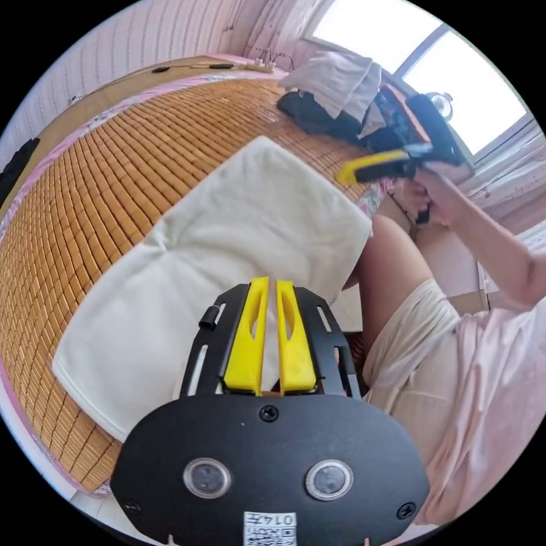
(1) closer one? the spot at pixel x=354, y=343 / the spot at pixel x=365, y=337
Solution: the spot at pixel x=365, y=337
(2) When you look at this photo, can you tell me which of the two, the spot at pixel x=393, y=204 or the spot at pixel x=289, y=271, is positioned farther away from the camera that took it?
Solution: the spot at pixel x=393, y=204
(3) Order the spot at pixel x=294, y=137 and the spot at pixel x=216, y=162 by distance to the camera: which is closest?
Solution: the spot at pixel x=216, y=162
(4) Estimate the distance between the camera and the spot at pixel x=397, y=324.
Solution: 32.6 cm
